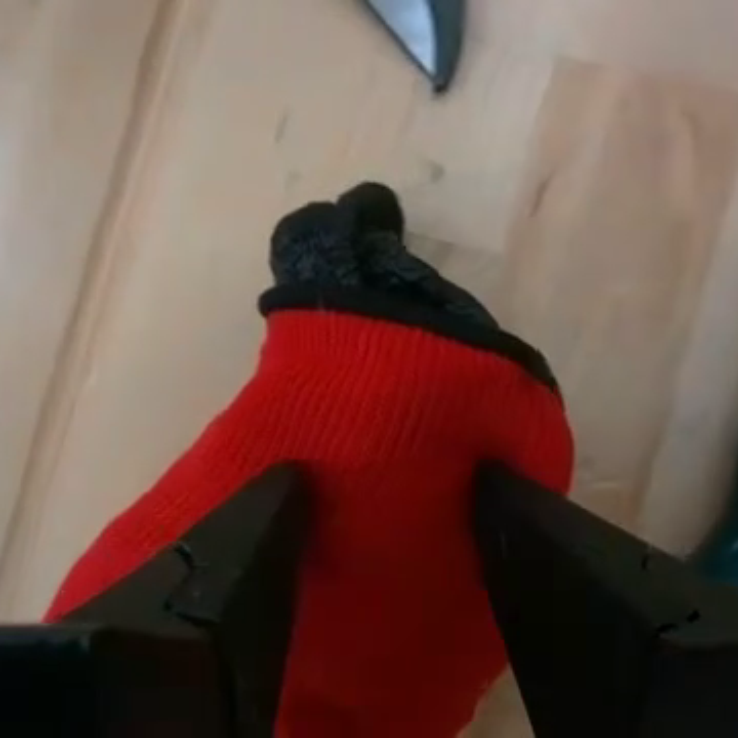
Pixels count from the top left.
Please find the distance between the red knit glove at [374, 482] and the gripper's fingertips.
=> 9 millimeters
